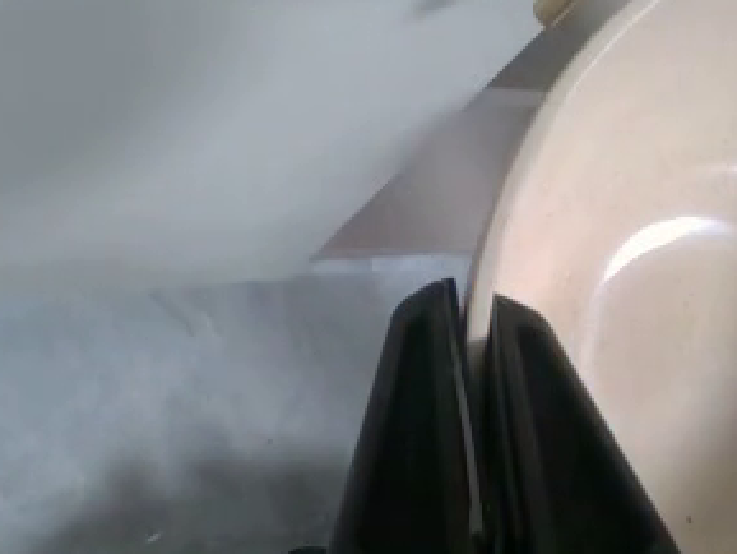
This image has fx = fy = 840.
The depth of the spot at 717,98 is 14.3 cm.
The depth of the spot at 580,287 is 15.1 cm.
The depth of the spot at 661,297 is 15.8 cm.
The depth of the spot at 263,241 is 56.8 cm.
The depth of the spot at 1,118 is 33.3 cm.
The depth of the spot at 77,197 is 42.8 cm.
